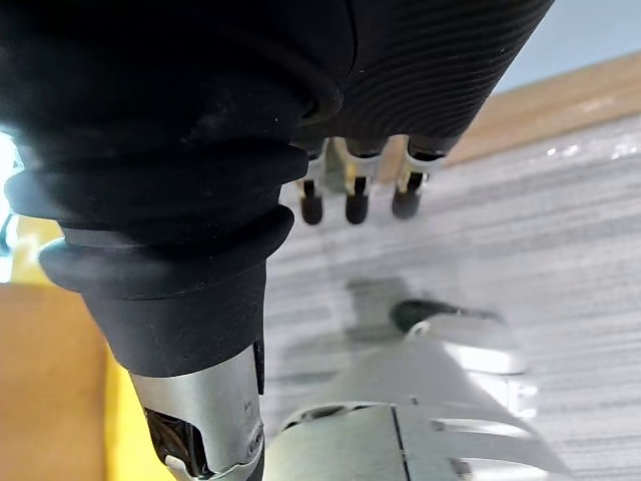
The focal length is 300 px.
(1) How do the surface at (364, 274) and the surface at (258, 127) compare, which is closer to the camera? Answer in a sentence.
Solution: Comparing the surface at (364, 274) and the surface at (258, 127), the smaller distance from the camera belongs to the surface at (258, 127).
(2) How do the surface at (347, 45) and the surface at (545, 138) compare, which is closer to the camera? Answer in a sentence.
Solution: Comparing the surface at (347, 45) and the surface at (545, 138), the smaller distance from the camera belongs to the surface at (347, 45).
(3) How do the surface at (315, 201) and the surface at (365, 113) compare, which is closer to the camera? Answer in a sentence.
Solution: Comparing the surface at (315, 201) and the surface at (365, 113), the smaller distance from the camera belongs to the surface at (365, 113).
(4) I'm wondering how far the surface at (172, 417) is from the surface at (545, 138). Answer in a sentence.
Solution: The straight-line distance between the surface at (545, 138) and the surface at (172, 417) is 68.1 cm.
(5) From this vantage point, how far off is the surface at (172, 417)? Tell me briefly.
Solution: The surface at (172, 417) is at a depth of 8.2 cm.
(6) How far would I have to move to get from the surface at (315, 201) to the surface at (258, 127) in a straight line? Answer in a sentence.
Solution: The estimated distance from the surface at (258, 127) to the surface at (315, 201) is 11.7 cm.
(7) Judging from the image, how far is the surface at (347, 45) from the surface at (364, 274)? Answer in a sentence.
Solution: A string stretched from the surface at (347, 45) to the surface at (364, 274) would measure 54.4 cm.
